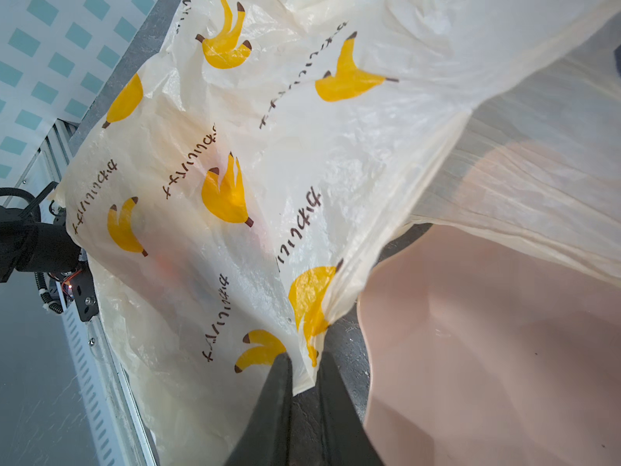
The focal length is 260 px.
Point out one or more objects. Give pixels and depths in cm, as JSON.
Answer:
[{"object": "pink plate", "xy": [503, 363], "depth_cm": 17.3}]

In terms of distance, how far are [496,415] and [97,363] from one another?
0.431 meters

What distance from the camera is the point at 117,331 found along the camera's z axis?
0.197 meters

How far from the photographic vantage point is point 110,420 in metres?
0.313

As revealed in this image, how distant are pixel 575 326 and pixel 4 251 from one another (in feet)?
1.633

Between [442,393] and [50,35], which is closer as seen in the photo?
[442,393]

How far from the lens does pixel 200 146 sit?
0.208 m

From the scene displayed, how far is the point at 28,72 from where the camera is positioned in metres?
0.439

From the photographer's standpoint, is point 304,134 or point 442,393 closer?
point 304,134

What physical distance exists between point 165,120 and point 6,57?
18.99 inches

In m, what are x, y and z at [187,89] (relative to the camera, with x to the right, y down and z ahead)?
(-0.097, -0.107, 0.200)

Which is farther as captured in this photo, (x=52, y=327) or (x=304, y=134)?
(x=52, y=327)

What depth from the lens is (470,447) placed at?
0.168m

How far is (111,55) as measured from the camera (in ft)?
1.628

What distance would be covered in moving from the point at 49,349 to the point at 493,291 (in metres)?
0.567

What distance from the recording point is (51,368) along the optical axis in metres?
0.377

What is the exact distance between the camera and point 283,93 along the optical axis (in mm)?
138

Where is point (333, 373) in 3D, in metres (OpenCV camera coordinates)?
(0.006, 0.037, 0.076)
